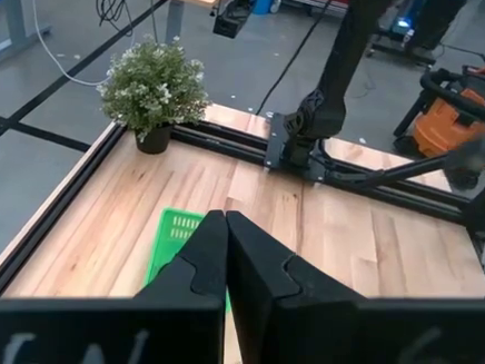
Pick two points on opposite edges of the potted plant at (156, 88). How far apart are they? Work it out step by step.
Real span ≈ 16.3 cm
Edge pixels: (120, 123), (187, 60)
Span in the image = √((187 - 120)² + (123 - 60)²) = 92 px
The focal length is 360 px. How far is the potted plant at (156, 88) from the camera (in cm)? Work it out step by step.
Distance = focal length · real span / span in the image = 360 · 16.3 / 92 = 63.8 cm
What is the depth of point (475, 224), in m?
0.707
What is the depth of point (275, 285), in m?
0.063
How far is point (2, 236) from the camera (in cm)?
150.3
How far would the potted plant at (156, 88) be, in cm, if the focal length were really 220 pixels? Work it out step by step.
Distance = focal length · real span / span in the image = 220 · 16.3 / 92 = 39.0 cm
